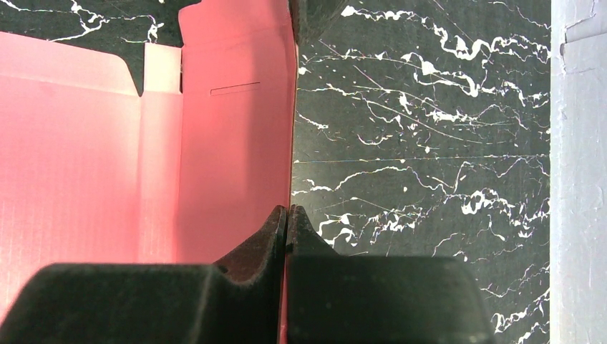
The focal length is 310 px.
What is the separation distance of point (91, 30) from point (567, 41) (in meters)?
0.562

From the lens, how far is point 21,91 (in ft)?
0.508

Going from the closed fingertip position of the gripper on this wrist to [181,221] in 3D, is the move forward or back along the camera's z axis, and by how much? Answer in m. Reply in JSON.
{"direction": "forward", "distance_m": 0.038}

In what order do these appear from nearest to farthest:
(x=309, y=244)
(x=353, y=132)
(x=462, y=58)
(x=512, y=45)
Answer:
(x=309, y=244) < (x=353, y=132) < (x=462, y=58) < (x=512, y=45)

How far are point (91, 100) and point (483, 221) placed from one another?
387 mm

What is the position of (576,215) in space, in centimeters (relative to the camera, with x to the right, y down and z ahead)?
(38.2, 5.6, 43.1)

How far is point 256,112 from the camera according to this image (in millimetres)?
163

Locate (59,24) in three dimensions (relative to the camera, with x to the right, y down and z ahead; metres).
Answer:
(-0.131, -0.081, 0.165)

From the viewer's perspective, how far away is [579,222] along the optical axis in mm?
428

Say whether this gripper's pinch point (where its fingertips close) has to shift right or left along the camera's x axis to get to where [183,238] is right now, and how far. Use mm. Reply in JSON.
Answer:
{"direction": "left", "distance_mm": 65}

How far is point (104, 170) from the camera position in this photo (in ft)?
0.566

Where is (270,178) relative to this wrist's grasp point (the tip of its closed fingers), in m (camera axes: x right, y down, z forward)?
(-0.009, -0.016, 0.007)

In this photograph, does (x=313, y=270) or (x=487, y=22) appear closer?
(x=313, y=270)

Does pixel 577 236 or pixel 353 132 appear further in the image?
pixel 577 236

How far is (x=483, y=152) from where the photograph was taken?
1.159ft

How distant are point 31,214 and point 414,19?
32.7 centimetres

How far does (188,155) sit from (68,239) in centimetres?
7.6

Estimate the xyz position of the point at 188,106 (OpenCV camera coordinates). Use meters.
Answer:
(-0.070, -0.041, 0.187)

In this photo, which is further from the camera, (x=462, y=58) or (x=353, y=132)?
(x=462, y=58)

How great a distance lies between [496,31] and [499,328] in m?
0.359

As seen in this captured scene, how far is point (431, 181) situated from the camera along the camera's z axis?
0.311 meters

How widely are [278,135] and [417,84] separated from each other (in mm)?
200

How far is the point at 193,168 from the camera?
0.183m

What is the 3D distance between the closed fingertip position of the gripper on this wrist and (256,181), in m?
0.024

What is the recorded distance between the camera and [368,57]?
0.877 ft

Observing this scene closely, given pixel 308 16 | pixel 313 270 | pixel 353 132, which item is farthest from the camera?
pixel 353 132

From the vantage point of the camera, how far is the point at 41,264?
160mm
